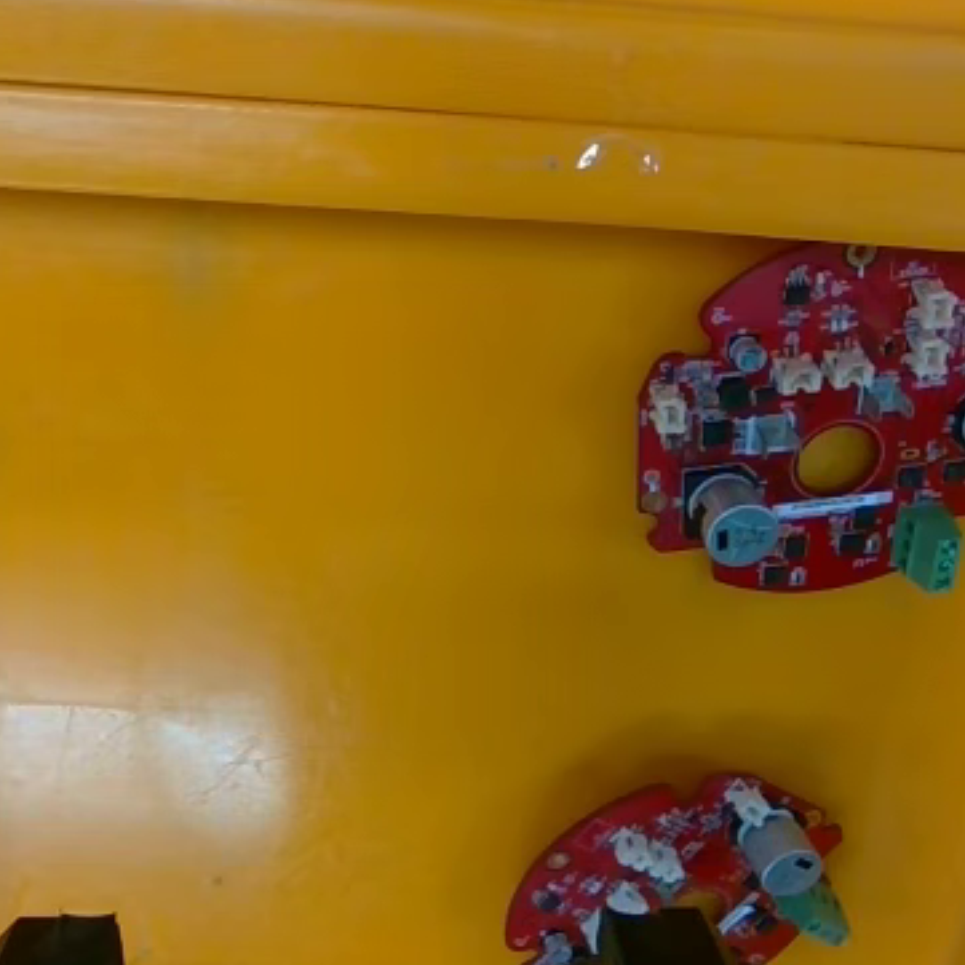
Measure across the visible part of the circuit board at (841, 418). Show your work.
Real span: about 7.2 cm
Edges: (640, 418), (960, 418)
Apparent span = 960 - 640 = 320 px
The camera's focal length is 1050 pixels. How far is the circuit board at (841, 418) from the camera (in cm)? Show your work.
Distance = focal length * real span / apparent span = 1050 * 7.2 / 320 = 23.6 cm
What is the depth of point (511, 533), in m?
0.251
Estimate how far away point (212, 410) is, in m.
0.239
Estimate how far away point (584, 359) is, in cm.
23.5
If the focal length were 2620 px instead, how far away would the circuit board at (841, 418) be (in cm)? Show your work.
Distance = focal length * real span / apparent span = 2620 * 7.2 / 320 = 59.0 cm
